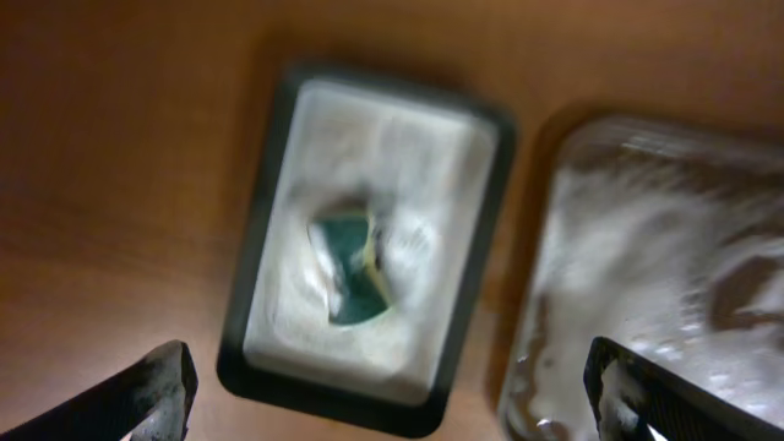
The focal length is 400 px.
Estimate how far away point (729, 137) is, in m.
0.333
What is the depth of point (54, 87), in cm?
34.5
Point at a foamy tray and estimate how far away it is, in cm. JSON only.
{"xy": [385, 145], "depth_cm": 33.8}
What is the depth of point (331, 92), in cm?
33.5
